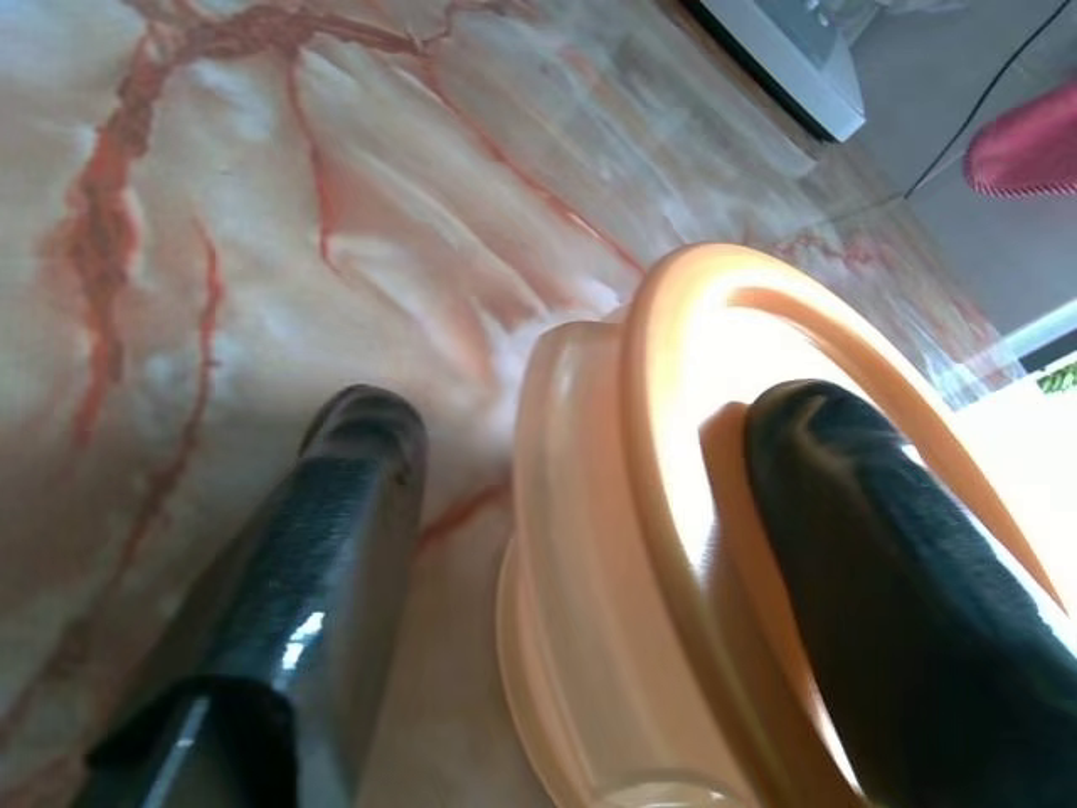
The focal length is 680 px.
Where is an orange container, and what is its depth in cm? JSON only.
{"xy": [657, 672], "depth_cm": 7.3}
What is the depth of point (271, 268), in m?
0.14
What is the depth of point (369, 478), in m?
0.08
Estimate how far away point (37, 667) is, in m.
0.08
